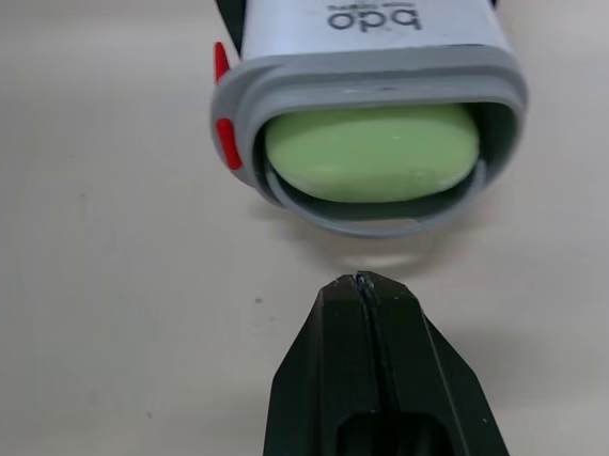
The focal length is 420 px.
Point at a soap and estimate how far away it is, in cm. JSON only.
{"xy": [383, 154], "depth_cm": 8.8}
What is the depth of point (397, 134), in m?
0.088
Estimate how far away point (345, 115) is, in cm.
8.9
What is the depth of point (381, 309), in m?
0.071
